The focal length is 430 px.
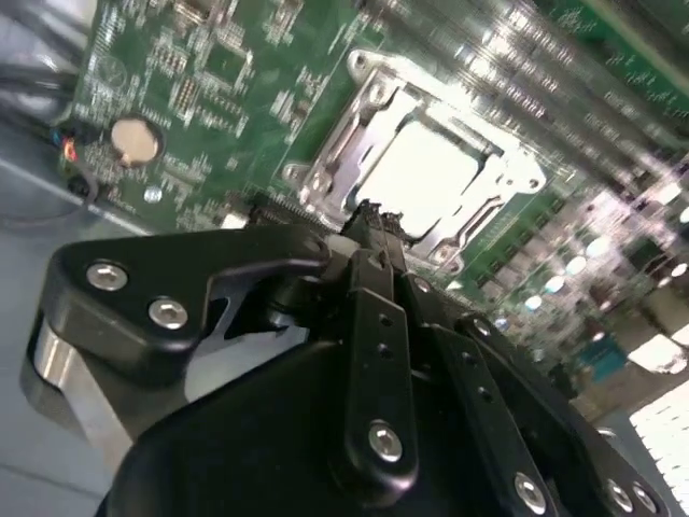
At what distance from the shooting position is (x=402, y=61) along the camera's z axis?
166mm

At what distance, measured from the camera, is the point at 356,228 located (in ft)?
0.483

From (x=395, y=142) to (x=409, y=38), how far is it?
3.9cm

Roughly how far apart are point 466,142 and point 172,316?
148mm

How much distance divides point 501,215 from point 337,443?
0.166 meters

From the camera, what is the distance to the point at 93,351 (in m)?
0.067

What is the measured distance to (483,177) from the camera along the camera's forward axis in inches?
7.29

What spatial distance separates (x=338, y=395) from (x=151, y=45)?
0.163 metres

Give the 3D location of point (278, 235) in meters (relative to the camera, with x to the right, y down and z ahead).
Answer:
(-0.016, -0.005, 0.107)

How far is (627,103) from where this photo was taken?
17.0 cm

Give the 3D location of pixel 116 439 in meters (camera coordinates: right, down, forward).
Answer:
(-0.033, 0.027, 0.062)

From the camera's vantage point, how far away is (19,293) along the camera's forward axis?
153 mm

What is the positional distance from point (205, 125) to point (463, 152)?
11.2 cm

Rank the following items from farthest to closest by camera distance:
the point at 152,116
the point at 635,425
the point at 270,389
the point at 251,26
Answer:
1. the point at 635,425
2. the point at 152,116
3. the point at 251,26
4. the point at 270,389

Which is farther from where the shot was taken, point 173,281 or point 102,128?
point 102,128

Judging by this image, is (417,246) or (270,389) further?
(417,246)

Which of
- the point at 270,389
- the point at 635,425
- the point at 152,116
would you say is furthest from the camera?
the point at 635,425

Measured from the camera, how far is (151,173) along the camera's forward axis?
199mm

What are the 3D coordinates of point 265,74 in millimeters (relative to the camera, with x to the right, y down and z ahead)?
(-31, -74, 172)

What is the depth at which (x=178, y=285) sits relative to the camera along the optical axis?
7.6 centimetres

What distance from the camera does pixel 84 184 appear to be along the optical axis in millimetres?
198

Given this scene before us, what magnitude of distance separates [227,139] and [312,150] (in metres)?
0.038

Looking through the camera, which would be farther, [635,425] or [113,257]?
[635,425]
